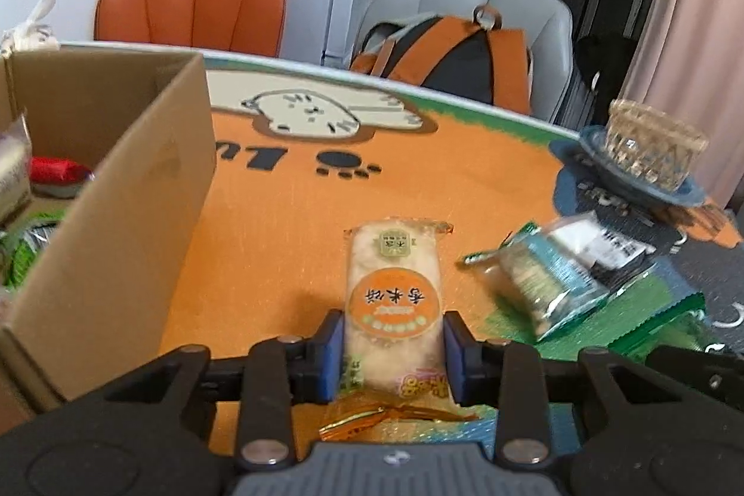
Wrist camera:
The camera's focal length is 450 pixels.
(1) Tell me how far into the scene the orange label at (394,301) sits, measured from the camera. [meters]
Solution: approx. 0.149m
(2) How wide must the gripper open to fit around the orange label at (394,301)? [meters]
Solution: approx. 0.031m
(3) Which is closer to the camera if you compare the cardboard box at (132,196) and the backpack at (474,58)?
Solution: the cardboard box
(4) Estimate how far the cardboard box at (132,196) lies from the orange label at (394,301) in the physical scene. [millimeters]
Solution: approx. 102mm
